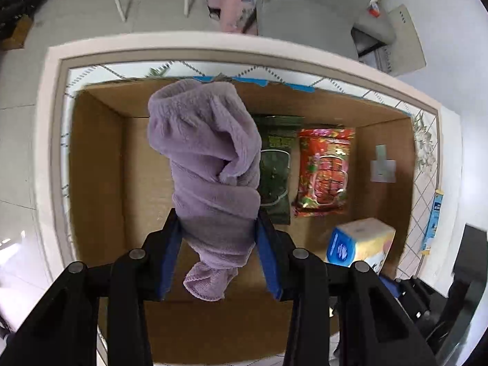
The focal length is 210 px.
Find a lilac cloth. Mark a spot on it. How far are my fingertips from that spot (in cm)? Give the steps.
Where the fingertips would meet: pixel (216, 213), depth ≈ 13.1 cm
Lilac cloth: pixel (200, 126), depth ≈ 9.2 cm
Forward = object depth − fingertip depth = 9.2 − 13.1 = -3.9 cm
Right of the fingertips ≈ -0.7 cm
Down from the fingertips ≈ -4.9 cm
Distance = √(forward² + right² + down²) = √((-3.9)² + (-0.7)² + (-4.9)²) = 6.3 cm
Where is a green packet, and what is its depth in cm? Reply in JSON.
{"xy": [277, 130], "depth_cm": 21.4}
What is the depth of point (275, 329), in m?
0.177
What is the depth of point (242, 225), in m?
0.109
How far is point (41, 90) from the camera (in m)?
0.216
